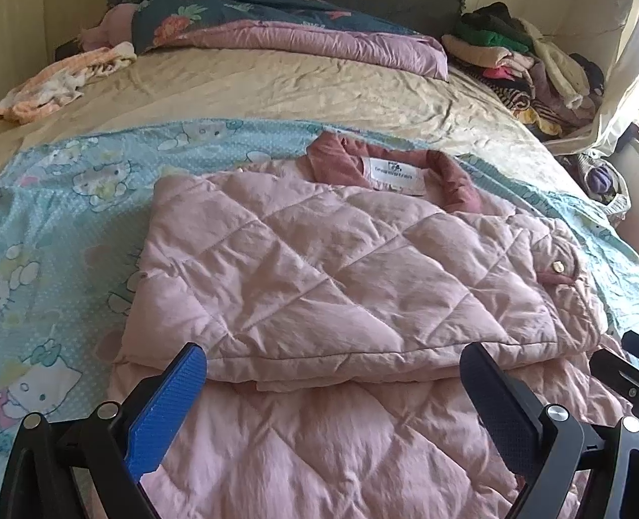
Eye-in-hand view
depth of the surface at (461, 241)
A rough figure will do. 24 cm
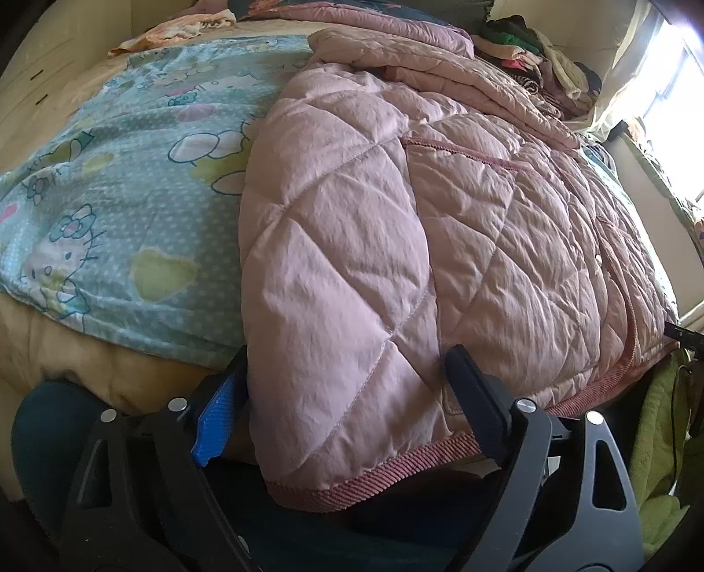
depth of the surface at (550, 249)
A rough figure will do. 13 cm
